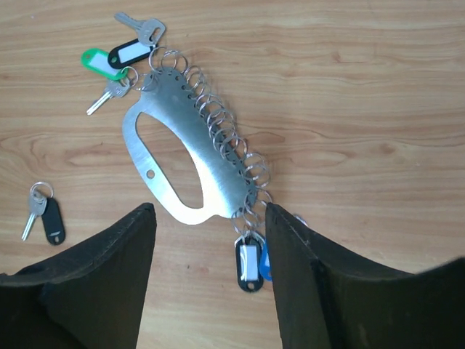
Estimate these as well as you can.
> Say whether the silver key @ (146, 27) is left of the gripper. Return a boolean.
true
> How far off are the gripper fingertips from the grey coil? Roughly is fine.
14 cm
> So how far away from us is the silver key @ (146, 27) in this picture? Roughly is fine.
28 cm
